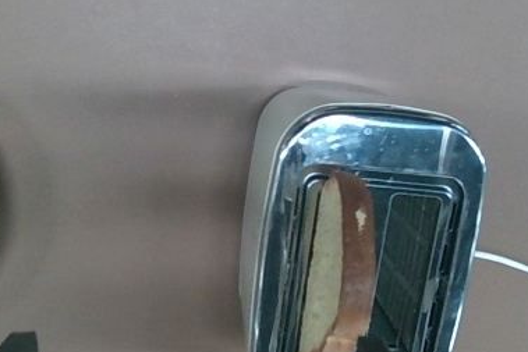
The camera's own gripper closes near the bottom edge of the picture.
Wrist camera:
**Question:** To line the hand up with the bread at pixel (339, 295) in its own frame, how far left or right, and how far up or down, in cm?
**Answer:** 6.7 to the right, then 3.4 down

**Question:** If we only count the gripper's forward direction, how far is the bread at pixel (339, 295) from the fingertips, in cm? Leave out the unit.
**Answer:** 12.8

